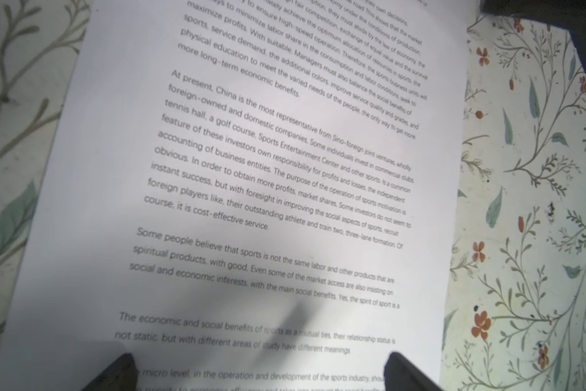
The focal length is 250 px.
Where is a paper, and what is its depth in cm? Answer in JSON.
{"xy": [240, 245], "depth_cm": 11.5}
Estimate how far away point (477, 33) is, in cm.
18.3
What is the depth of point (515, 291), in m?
0.185
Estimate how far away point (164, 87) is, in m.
0.107
